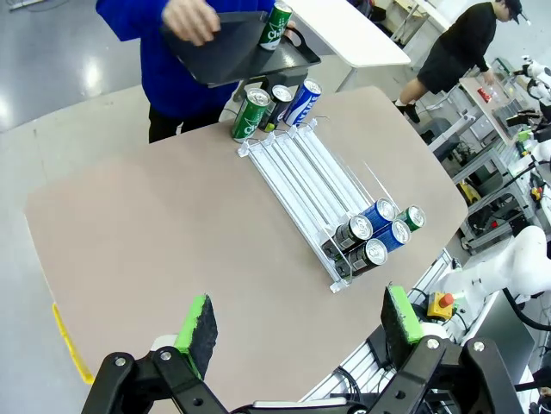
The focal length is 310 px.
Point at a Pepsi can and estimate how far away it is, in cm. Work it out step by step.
Pixel: (380, 213)
Opposite edges: (369, 221), (393, 205)
Size in the image = sqrt((393 - 369)^2 + (221 - 205)^2) = 29 px
Physical size: about 5.9 cm
Depth = focal length * physical size / size in the image = 310 * 5.9 / 29 = 63.1 cm
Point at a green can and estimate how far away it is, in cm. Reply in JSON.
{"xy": [414, 216], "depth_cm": 62.4}
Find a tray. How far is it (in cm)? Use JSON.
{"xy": [234, 58], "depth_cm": 62.2}
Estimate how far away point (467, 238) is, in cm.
226.0
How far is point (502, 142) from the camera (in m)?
1.85
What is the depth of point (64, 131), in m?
1.43
